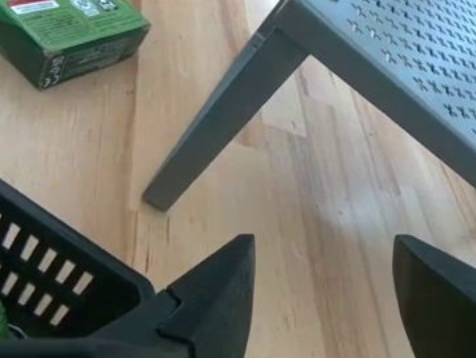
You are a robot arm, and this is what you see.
The gripper backs away from the yellow-green crayon box at pixel (64, 27) by moving to the right.
If the robot picked up the grey perforated riser, it would carry it to the yellow-green crayon box at pixel (64, 27) by moving it to the left in the frame.
